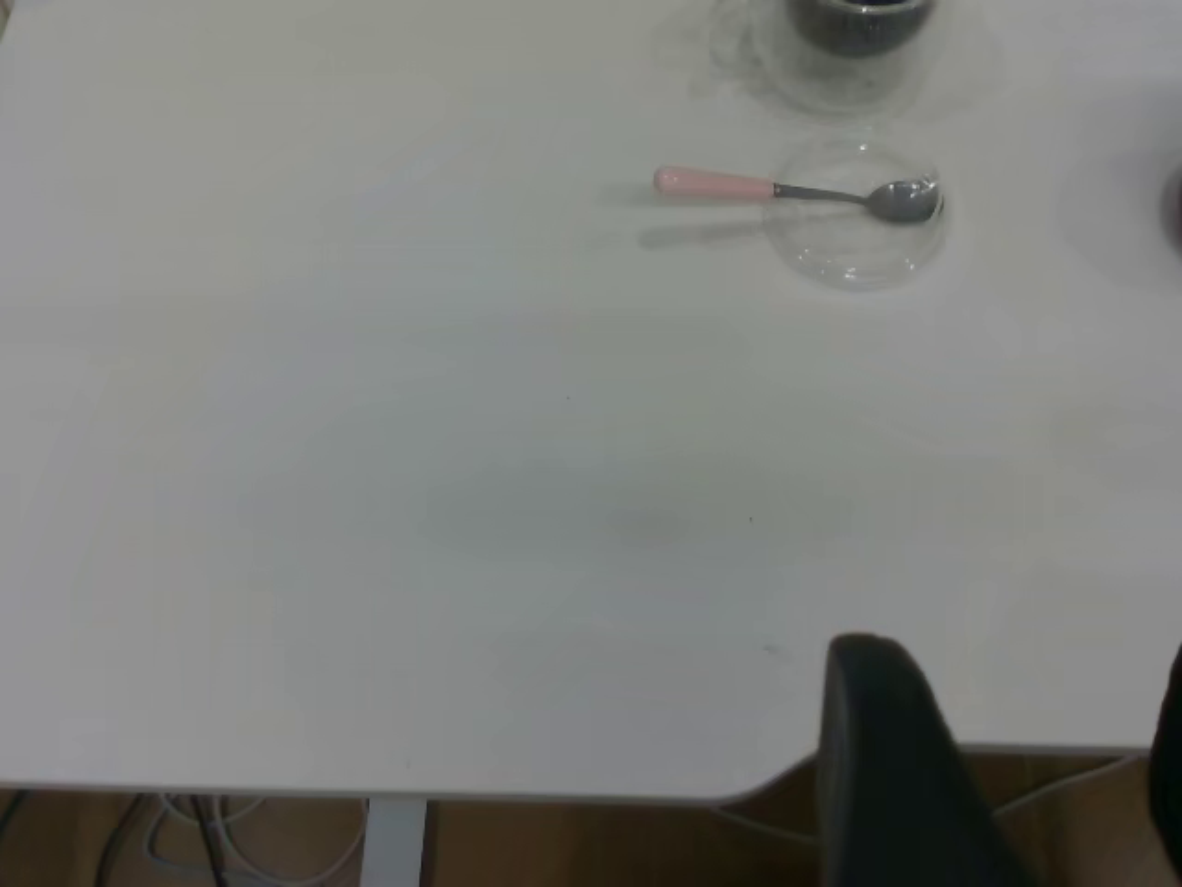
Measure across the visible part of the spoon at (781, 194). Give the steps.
True size ≈ 14.1 cm
Endpoints: (654, 188), (941, 202)
Apparent size = √((941 − 654)² + (202 − 188)²) = 287 px
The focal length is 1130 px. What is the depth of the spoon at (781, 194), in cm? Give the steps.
Distance = focal length × true size ÷ apparent size = 1130 × 14.1 ÷ 287 = 55.5 cm
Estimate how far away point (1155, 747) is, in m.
0.45
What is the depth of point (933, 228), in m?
0.56
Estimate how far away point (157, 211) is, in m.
0.57
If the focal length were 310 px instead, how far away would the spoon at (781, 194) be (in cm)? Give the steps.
Distance = focal length × true size ÷ apparent size = 310 × 14.1 ÷ 287 = 15.2 cm
